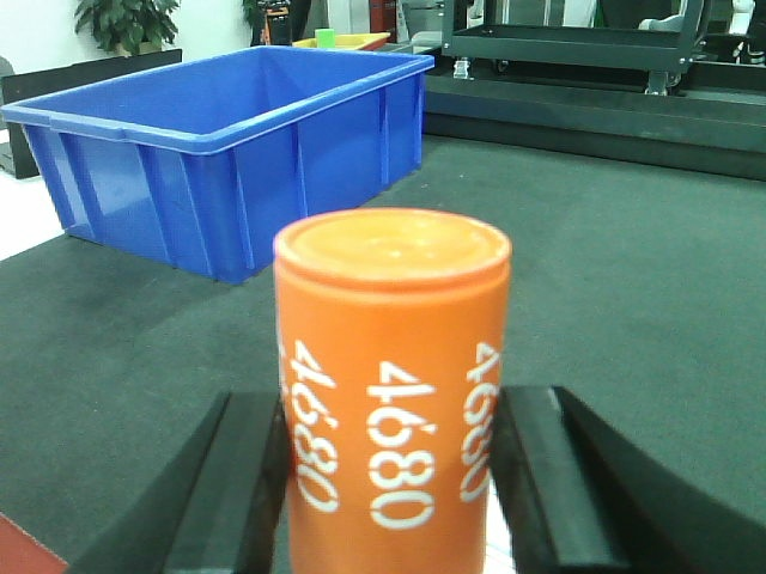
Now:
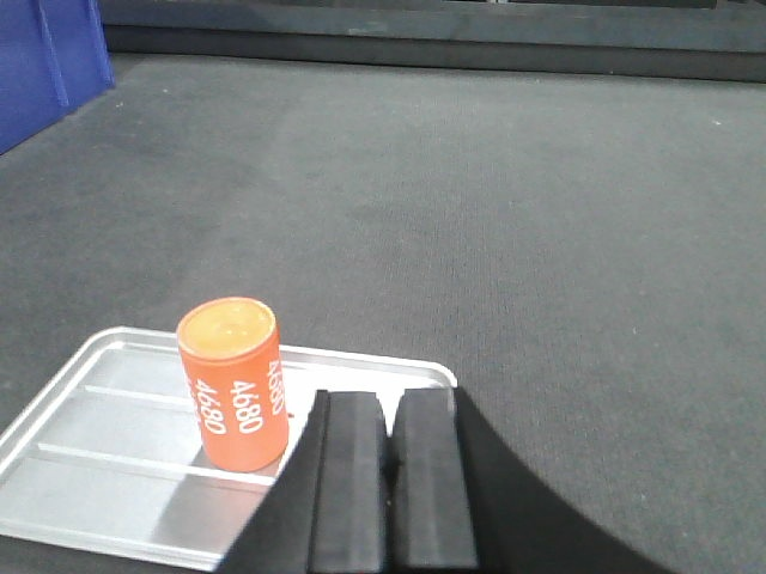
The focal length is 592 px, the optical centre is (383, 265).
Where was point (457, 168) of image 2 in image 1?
[748, 295]
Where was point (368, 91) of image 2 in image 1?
[653, 195]
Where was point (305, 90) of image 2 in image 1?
[589, 187]
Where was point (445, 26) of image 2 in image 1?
[750, 139]
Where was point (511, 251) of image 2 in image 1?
out of view
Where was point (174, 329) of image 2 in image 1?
hidden
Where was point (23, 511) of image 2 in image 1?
hidden
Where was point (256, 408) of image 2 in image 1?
hidden
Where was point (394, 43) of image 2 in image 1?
[688, 149]
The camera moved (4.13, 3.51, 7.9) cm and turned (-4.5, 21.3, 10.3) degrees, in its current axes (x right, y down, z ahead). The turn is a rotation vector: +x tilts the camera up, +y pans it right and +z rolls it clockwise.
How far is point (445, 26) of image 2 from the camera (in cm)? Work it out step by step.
Same point in image 1: (750, 139)
Lens distortion: small
With the camera's turn undone = (750, 139) rotated by (4.5, -21.3, -10.3) degrees = (470, 71)
Parallax in y = 71 - 26 = 45 px
Pixels from centre = 71 - 265 = -194 px
Depth = (focal length * move down - pixels from centre * move ahead) / parallax = (592 * 3.51 - (-194) * 7.9) / 45 = (2077.92 - (-1532.6)) / 45 = 3610.52 / 45 = 80.2 cm
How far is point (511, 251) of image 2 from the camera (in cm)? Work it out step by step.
Same point in image 1: out of view, so can't triangulate
Depth by eye ≈ 48.0 cm
